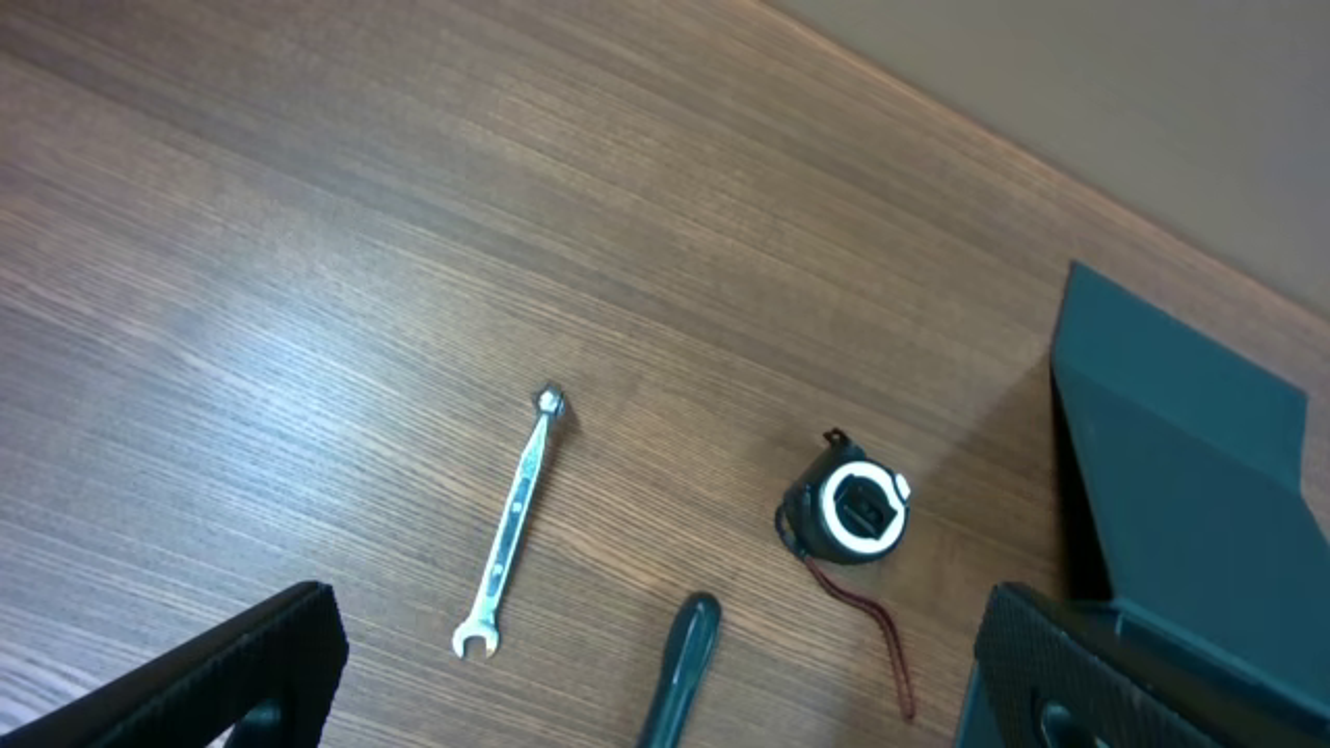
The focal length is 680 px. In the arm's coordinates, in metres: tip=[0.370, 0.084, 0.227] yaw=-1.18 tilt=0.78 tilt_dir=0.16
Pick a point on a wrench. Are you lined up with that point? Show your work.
Wrench: pixel (479, 626)
Where the gripper would land if it went straight down: (546, 591)
Gap right in the picture ~ -0.030 m
Gap up in the picture ~ -0.016 m
Picture right, in the arm's axes = (cos(yaw), sin(yaw)) = (cos(-1.18), sin(-1.18)) = (0.381, -0.925)
Picture up, in the arm's axes = (-sin(yaw), cos(yaw)) = (0.925, 0.381)
Move = gap right * picture right + gap up * picture up = -0.030 * (0.381, -0.925) + (-0.016) * (0.925, 0.381) = (-0.026, 0.022) m
New position = tip + move = (0.370, 0.084) + (-0.026, 0.022) = (0.344, 0.106) m
Distance to move = sqrt((-0.026)**2 + 0.022**2) = 0.034 m
Lined up (within 0.02 m)? 0.034 >= 0.02, so no
